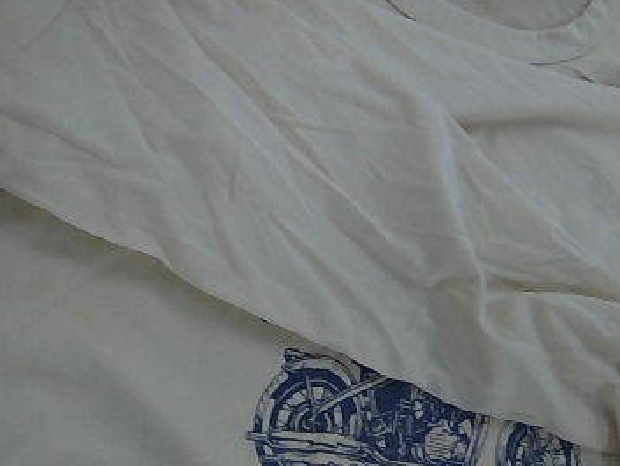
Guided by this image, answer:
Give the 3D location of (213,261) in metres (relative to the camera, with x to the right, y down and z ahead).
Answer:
(-0.036, 0.011, 0.306)

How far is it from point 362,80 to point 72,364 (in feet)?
0.574

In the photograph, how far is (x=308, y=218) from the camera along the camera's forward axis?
1.096 feet

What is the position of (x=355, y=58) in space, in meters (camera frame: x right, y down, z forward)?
(0.020, -0.077, 0.362)

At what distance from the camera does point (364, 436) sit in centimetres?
34.4

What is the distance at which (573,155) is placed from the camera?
1.390ft

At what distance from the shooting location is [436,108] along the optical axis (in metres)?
0.371

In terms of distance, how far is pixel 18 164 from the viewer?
27.8cm

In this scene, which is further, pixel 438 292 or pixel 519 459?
pixel 519 459

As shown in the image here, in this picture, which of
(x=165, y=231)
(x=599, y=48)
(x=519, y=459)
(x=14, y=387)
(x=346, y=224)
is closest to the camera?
(x=14, y=387)

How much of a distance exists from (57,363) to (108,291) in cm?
3.1

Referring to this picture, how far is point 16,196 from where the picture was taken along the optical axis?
0.280 metres

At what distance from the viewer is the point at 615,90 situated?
0.439 meters

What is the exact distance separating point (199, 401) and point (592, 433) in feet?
0.657

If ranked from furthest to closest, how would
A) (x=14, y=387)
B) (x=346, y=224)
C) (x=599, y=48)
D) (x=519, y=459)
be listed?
(x=599, y=48)
(x=519, y=459)
(x=346, y=224)
(x=14, y=387)

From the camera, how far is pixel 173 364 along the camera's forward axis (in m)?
0.302

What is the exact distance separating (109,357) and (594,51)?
0.993ft

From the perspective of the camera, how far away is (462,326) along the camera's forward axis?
35.7 cm

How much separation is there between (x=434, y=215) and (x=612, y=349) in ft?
0.366

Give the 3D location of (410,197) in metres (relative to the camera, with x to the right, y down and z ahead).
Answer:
(0.043, -0.015, 0.355)

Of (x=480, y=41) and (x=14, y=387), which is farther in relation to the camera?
(x=480, y=41)

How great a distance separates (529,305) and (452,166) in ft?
0.233

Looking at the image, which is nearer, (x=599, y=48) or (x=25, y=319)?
(x=25, y=319)
